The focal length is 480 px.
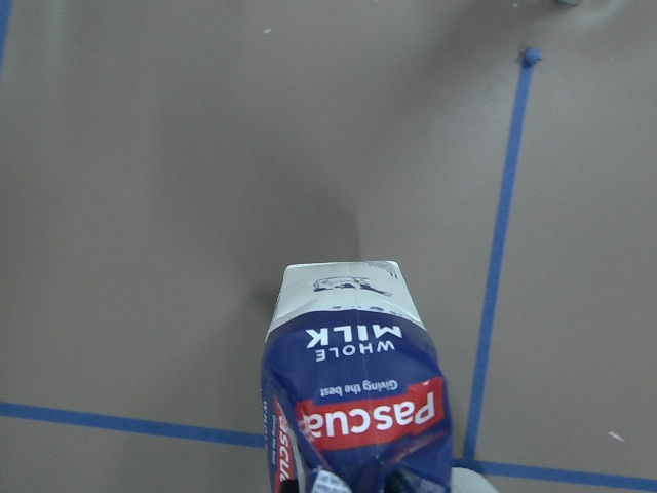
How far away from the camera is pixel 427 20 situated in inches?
14.65

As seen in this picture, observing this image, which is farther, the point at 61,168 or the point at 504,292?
the point at 504,292

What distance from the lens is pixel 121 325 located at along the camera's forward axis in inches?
13.88

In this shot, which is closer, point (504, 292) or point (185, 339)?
point (185, 339)

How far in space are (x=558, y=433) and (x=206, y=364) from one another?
288mm

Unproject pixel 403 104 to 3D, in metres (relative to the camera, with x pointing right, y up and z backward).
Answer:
(0.058, 0.113, -0.371)

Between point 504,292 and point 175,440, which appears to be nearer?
point 175,440

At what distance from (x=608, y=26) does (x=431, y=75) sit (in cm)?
15.5

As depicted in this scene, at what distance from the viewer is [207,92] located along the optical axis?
35.7 cm

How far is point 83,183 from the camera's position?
1.144 ft

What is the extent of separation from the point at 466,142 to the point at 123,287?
0.932 feet

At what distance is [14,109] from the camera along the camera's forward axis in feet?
1.13

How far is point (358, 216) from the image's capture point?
36.9cm

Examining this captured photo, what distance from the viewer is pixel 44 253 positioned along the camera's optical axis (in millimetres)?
347

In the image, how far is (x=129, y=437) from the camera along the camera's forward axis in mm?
354

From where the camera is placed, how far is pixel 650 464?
39.6 cm

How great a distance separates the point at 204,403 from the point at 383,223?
192 mm

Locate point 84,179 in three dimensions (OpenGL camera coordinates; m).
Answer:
(-0.179, 0.051, -0.349)

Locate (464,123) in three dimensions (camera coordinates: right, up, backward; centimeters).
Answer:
(10.7, 9.9, -37.6)

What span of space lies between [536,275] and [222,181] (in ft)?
0.85

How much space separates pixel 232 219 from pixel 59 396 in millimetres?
181
